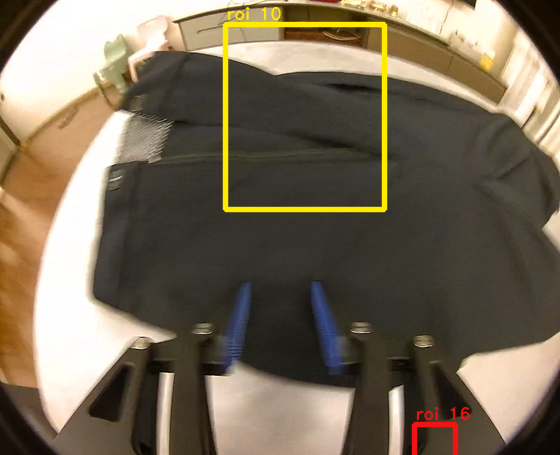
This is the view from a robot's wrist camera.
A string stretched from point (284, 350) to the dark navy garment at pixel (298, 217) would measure 92 millimetres.
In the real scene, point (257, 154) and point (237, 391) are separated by 177 millimetres, point to point.
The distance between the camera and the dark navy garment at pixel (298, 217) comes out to 149 millimetres.
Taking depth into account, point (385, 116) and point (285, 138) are 101 millimetres apart.
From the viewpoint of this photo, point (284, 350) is 132 millimetres away.
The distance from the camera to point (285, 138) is 159 millimetres.
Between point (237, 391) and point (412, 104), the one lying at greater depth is point (412, 104).
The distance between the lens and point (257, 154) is 154 millimetres.
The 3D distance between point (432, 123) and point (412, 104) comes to 30 millimetres.
